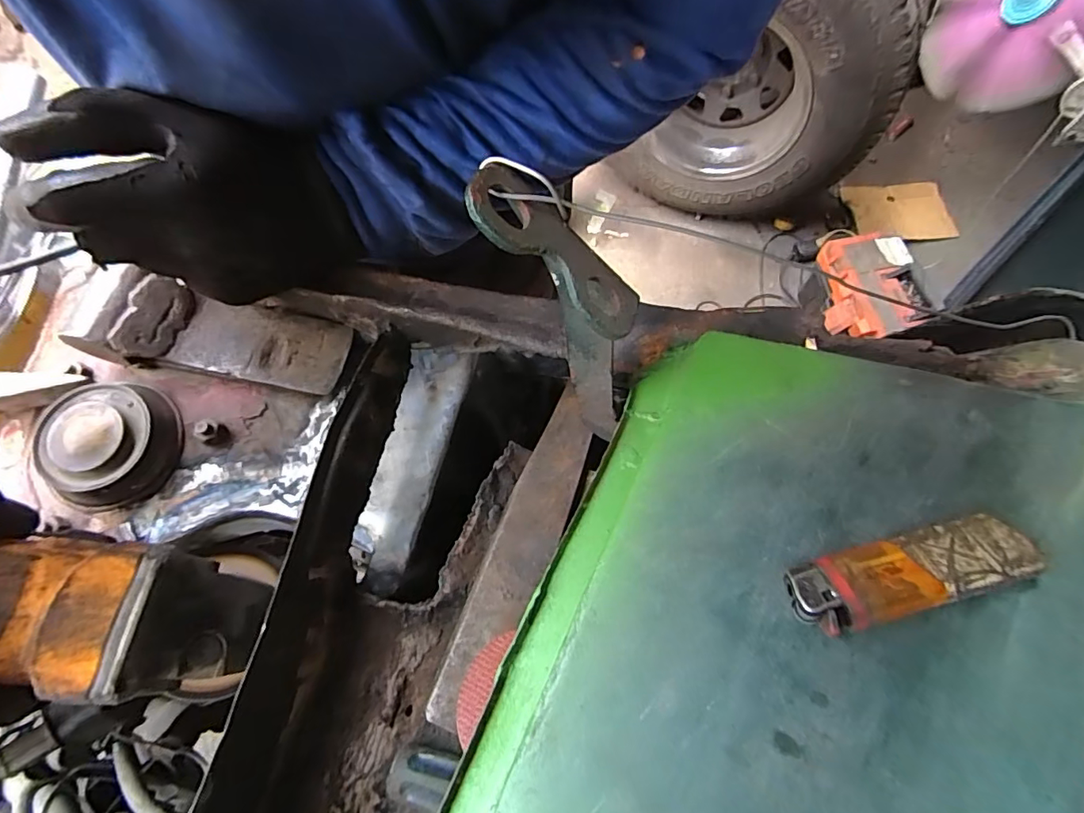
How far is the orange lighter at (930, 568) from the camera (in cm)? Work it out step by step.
Opposite edges: (794, 610), (1032, 540)
Real span ≈ 8.5 cm
Span in pixels = √((1032 − 794)² + (610 − 540)²) = 248 px
Focal length ≈ 510 px
Depth = focal length × real span ÷ span in pixels = 510 × 8.5 ÷ 248 = 17.5 cm
